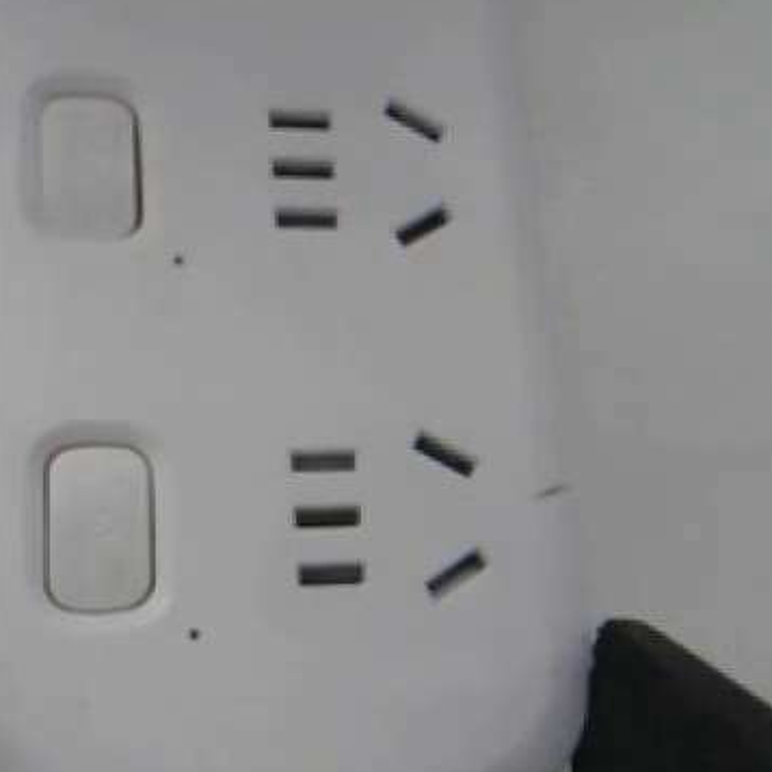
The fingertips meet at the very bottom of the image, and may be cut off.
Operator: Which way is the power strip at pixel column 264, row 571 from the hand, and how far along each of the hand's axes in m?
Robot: left by 0.002 m, then up by 0.021 m, then back by 0.000 m
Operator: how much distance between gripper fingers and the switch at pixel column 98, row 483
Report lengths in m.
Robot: about 0.036 m
